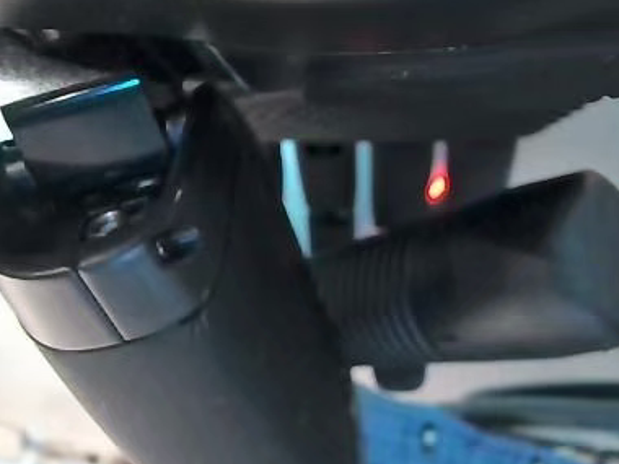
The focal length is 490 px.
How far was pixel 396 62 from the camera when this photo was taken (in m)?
0.06

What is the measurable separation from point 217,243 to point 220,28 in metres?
0.02

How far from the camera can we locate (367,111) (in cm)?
7.1

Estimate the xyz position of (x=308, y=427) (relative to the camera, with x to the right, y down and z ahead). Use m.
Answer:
(0.000, 0.031, 0.074)

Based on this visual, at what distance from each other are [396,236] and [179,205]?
4.4 centimetres

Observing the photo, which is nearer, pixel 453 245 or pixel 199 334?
pixel 199 334

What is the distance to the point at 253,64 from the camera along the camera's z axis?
6.4 cm

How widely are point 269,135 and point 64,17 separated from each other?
0.03 metres

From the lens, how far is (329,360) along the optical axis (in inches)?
3.06

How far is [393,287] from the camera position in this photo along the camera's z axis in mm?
86

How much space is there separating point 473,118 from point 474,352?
0.04 m

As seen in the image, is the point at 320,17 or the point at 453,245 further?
the point at 453,245

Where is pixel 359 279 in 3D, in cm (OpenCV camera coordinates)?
(0.9, 0.9, 9.0)

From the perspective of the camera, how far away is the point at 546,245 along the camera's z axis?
0.243 ft

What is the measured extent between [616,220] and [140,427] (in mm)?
81

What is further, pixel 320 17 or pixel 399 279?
pixel 399 279

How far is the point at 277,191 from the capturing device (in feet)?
0.23

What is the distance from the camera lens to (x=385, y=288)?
0.285ft

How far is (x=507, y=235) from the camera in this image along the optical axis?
3.07 inches

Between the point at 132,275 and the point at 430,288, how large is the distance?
0.05 meters

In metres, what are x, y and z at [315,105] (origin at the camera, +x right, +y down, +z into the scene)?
(0.001, -0.017, 0.070)
